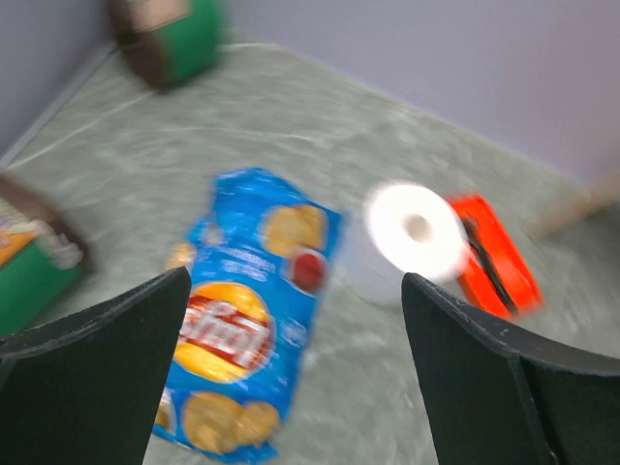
### Which half of the photo would you search to find the white paper towel roll, right or left?
right

### In a left-to-right scan of the image, is the white paper towel roll met before or after the midpoint?
after

